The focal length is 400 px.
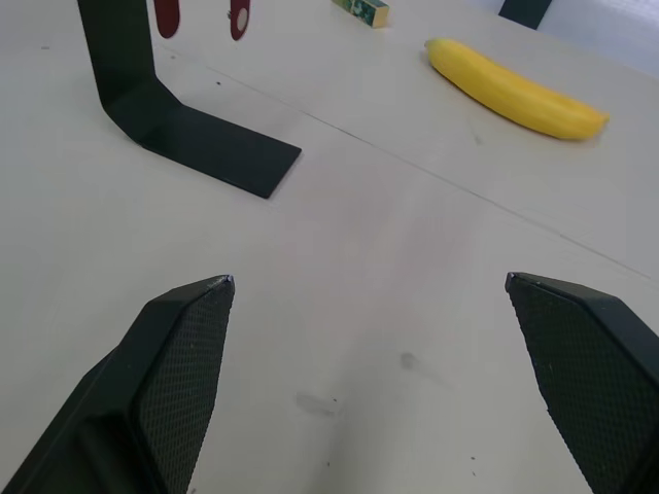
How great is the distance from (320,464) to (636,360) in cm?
12.8

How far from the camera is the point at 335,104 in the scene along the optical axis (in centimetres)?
33.1

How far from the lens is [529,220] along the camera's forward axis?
0.283m

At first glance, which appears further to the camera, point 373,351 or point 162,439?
point 373,351

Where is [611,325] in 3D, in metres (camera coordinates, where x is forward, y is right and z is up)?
(0.068, 0.048, -0.014)

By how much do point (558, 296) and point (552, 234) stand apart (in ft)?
0.738

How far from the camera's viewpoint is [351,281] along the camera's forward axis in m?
0.220

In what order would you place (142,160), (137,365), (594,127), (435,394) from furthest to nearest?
(594,127), (142,160), (435,394), (137,365)

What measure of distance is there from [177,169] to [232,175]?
0.111ft

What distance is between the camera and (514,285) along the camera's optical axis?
10.0cm

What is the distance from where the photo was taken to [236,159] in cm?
26.2

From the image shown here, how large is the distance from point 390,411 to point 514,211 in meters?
0.179

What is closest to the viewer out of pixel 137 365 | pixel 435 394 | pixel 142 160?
pixel 137 365

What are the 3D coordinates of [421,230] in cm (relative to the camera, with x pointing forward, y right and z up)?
(25.7, 5.8, 0.7)

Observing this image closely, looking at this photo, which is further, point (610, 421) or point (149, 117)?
point (149, 117)

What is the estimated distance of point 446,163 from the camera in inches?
12.18

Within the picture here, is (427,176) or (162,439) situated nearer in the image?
(162,439)

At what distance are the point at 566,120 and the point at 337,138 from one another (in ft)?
0.680

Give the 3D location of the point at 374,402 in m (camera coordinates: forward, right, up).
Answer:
(0.179, 0.020, -0.072)

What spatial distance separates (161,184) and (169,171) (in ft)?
0.041

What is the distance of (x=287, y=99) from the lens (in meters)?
0.322

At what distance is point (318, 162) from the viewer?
28.1 cm

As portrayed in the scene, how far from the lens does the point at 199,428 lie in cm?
7.6
